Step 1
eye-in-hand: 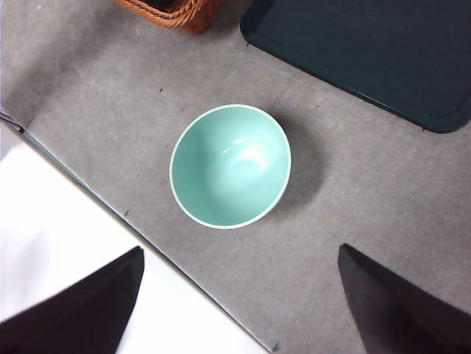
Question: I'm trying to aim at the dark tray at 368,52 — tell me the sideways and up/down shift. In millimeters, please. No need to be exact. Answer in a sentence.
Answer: The move is 132 millimeters right and 66 millimeters up.

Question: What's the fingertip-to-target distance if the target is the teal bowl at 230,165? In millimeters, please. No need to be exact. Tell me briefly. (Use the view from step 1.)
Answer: approx 248 millimeters

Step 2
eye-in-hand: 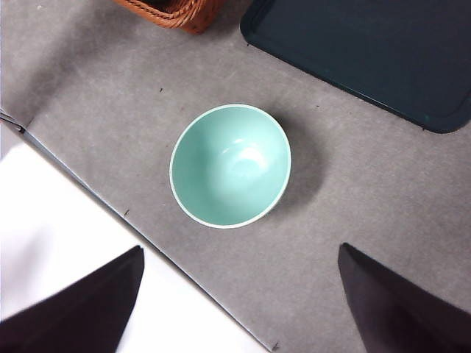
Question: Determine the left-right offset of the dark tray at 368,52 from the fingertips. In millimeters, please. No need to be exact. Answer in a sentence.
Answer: It comes to 132 millimeters right.

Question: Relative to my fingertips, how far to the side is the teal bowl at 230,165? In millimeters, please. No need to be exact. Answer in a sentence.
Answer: I'd say 12 millimeters left.

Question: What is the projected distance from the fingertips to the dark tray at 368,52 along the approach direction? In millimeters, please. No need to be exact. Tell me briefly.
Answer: 266 millimeters from the fingertips.

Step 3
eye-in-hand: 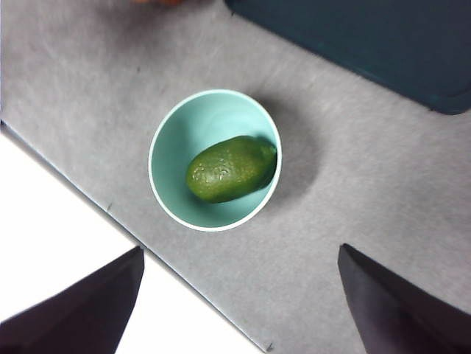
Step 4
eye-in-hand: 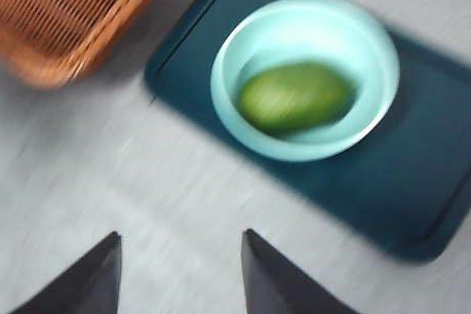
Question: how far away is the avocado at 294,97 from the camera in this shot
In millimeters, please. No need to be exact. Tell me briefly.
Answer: Estimated at 320 millimeters.

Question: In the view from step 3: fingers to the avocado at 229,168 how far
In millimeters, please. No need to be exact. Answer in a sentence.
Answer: The fingertips are 150 millimeters from the avocado at 229,168.

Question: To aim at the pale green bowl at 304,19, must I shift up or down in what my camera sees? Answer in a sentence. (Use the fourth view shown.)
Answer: Move the hand up.

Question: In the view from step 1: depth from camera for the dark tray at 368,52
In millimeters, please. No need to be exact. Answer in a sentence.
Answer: It's 347 millimeters away.

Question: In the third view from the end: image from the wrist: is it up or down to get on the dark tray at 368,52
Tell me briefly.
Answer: Needs to go up.

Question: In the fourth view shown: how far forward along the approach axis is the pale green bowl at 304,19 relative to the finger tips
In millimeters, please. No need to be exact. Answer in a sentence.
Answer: I'd say 247 millimeters.

